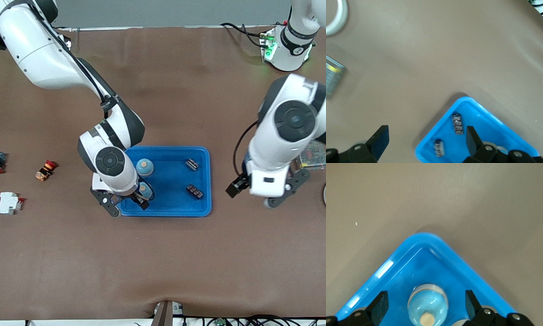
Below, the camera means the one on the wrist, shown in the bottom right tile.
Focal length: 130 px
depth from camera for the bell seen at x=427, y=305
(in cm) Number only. 18.1
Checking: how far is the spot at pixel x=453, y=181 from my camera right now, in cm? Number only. 19.1
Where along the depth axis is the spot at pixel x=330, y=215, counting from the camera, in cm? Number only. 19.7
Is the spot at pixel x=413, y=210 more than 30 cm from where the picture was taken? No.
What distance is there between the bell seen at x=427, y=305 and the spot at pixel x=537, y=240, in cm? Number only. 19.5
